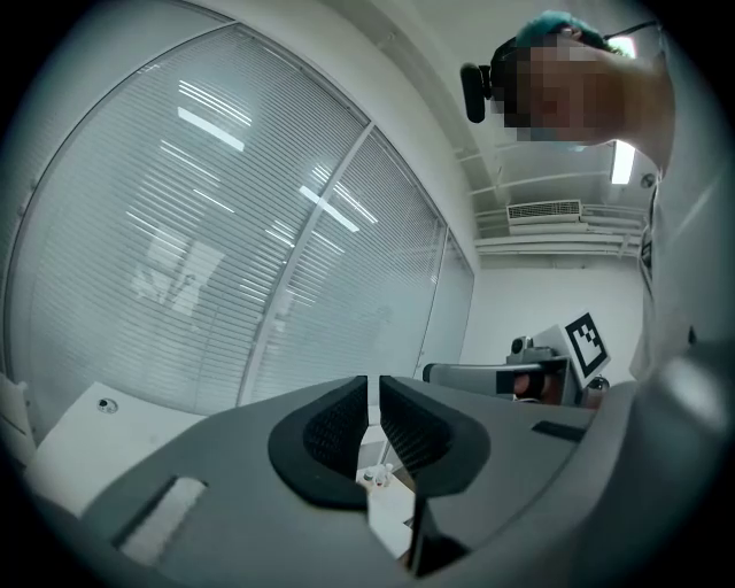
distance from camera to pixel (231,219): 470 millimeters
pixel (473,324) observed depth: 2069 millimeters
depth to pixel (497,302): 2026 millimeters
pixel (422,155) distance to camera: 1207 millimeters
real distance pixel (231,219) to pixel (422,155): 1494 millimeters
point-to-point distance pixel (497,302)–pixel (392,279): 1900 millimeters
